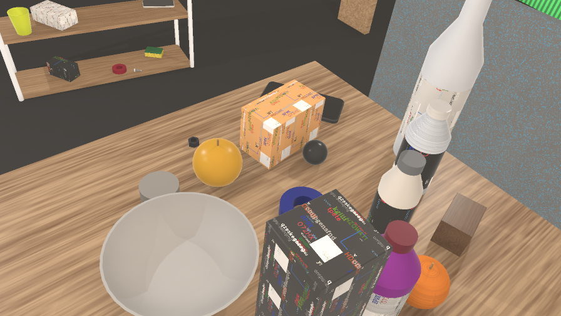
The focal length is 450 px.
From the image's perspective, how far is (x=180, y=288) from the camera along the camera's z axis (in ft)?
1.71

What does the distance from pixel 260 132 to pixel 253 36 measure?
211.0 centimetres

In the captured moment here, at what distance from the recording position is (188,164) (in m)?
0.68

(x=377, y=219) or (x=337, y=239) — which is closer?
(x=337, y=239)

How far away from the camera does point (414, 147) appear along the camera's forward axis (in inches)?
24.25

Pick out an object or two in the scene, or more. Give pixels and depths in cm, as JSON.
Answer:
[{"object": "bowl", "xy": [179, 256], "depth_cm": 55.2}, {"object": "block", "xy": [458, 224], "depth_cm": 58.2}, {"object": "bottle", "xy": [398, 192], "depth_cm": 52.2}, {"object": "nut", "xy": [193, 143], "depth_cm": 69.7}]

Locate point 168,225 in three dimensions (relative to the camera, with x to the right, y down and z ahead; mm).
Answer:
(-144, 87, 574)

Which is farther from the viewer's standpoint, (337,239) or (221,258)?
(221,258)

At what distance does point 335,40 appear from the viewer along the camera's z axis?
2.71 m

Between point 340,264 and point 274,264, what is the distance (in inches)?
2.49

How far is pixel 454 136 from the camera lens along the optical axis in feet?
3.38

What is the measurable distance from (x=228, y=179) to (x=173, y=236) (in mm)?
107

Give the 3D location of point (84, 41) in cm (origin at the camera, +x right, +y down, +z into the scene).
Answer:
(-106.7, -63.1, 241.9)

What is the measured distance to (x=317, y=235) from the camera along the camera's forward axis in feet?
1.13

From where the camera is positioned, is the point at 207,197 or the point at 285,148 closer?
the point at 207,197

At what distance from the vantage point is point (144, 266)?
1.761ft

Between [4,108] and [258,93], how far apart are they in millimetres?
1630

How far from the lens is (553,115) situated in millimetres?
842
